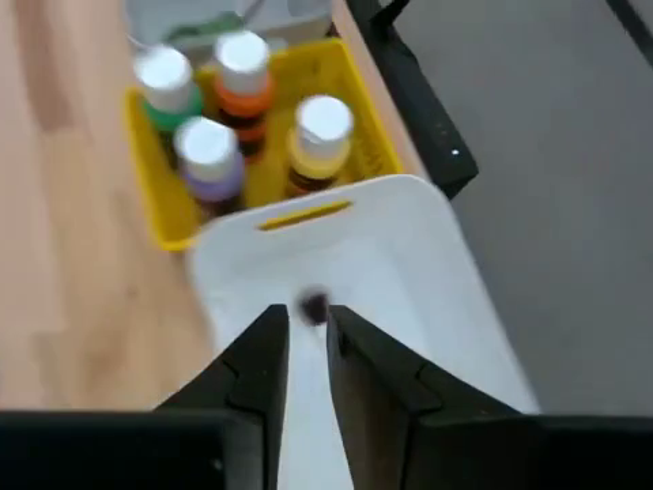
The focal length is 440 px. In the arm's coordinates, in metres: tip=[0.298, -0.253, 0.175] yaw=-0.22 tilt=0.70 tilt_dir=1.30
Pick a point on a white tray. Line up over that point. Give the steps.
White tray: at (380, 251)
Where the gripper would land: (271, 371)
Offset right in the picture ≈ 0.075 m
Offset up in the picture ≈ 0.079 m
Picture right, in the arm's axes = (cos(yaw), sin(yaw)) = (cos(-0.22), sin(-0.22)) = (0.976, -0.218)
Picture up, in the arm's axes = (-sin(yaw), cos(yaw)) = (0.218, 0.976)
Move = offset right × picture right + offset up × picture up = 0.075 × (0.976, -0.218) + 0.079 × (0.218, 0.976) = (0.090, 0.061) m
Target = tip + move = (0.298, -0.253) + (0.090, 0.061) = (0.388, -0.192) m
Length of the move = √(0.090² + 0.061²) = 0.109 m
Already lined up (within 0.02 m)? 0.109 ≥ 0.02, so no
